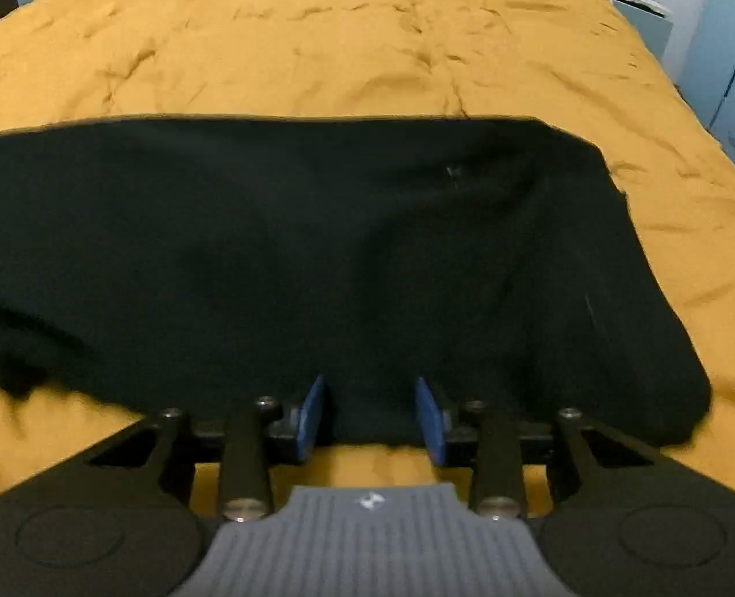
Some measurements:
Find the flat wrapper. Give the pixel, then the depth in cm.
I don't see the flat wrapper anywhere in the frame.
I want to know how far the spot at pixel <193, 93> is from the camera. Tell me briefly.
Its depth is about 31.9 cm.
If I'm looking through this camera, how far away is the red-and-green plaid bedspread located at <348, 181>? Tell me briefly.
I can't find the red-and-green plaid bedspread in this picture.
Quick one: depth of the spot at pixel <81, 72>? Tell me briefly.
About 38.6 cm from the camera.
